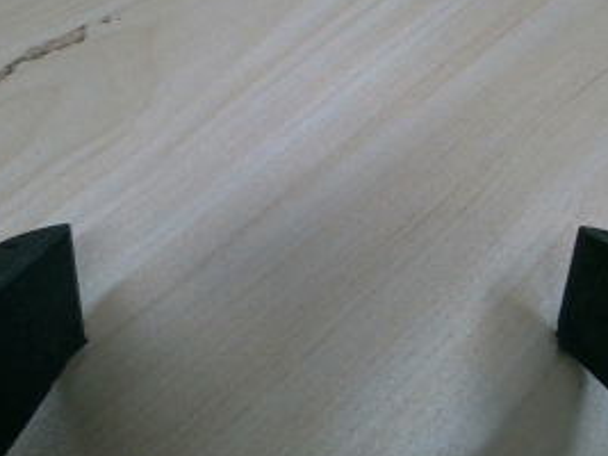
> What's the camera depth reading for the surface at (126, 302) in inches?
4.0
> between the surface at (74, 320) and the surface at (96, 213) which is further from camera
surface at (96, 213)
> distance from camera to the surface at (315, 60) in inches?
5.1
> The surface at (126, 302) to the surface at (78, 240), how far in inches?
0.7
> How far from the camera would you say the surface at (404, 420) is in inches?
3.7
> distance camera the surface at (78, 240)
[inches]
4.2
